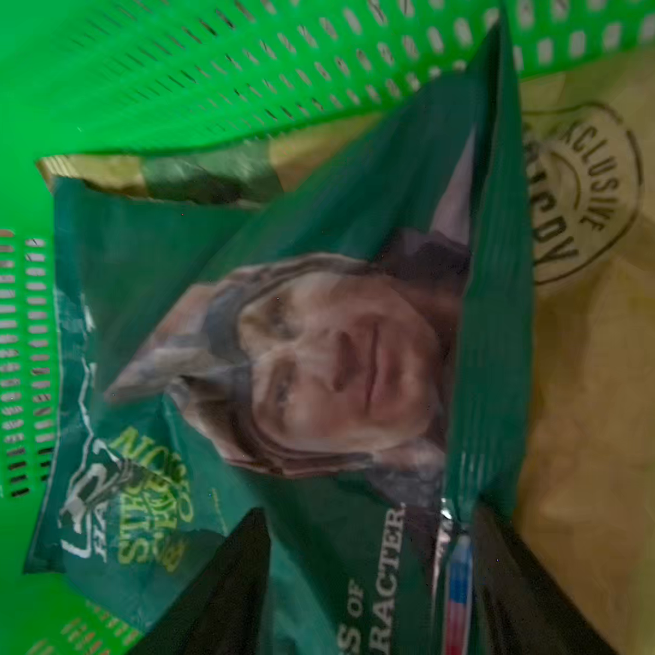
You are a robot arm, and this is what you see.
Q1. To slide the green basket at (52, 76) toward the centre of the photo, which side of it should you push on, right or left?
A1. left

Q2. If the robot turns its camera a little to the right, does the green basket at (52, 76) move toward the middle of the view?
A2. no

